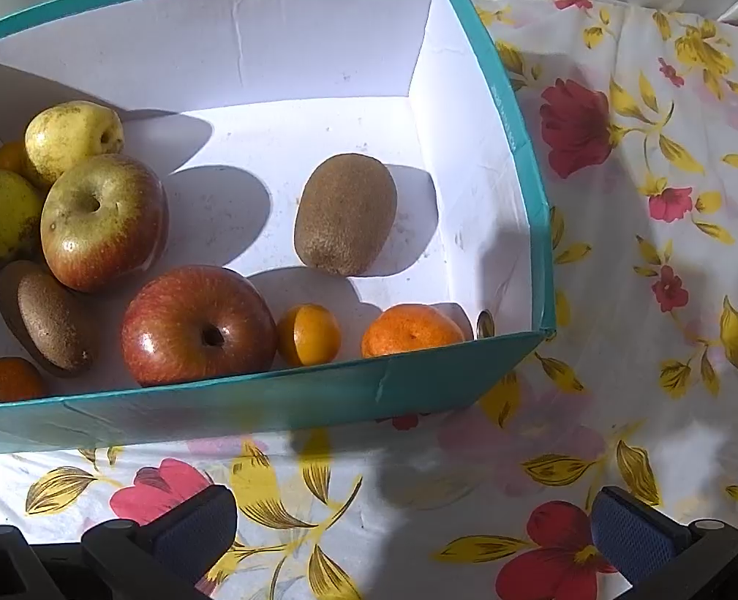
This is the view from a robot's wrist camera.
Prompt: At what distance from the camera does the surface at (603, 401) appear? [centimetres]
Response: The surface at (603, 401) sits 27.0 cm from the camera.

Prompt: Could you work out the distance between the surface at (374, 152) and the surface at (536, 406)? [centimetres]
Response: The segment joining the surface at (374, 152) and the surface at (536, 406) has a length of 17.2 cm.

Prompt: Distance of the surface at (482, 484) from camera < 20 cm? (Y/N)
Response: N

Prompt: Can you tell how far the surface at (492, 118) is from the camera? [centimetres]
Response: From the lens, the surface at (492, 118) is about 22.0 cm away.

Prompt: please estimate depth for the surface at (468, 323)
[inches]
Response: The estimated depth of the surface at (468, 323) from the camera is 10.4 in.

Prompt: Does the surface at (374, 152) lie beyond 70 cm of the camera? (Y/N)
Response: N

